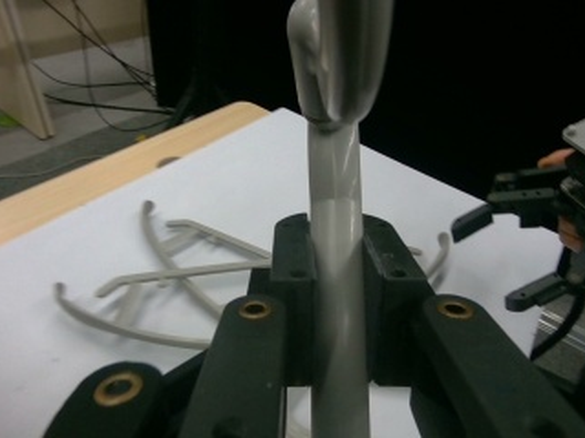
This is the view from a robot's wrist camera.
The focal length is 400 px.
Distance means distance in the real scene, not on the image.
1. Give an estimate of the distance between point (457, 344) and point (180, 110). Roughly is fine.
about 1632 millimeters
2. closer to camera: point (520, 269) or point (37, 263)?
point (37, 263)
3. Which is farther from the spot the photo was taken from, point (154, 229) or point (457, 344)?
point (154, 229)
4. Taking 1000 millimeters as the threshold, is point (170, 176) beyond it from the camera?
no
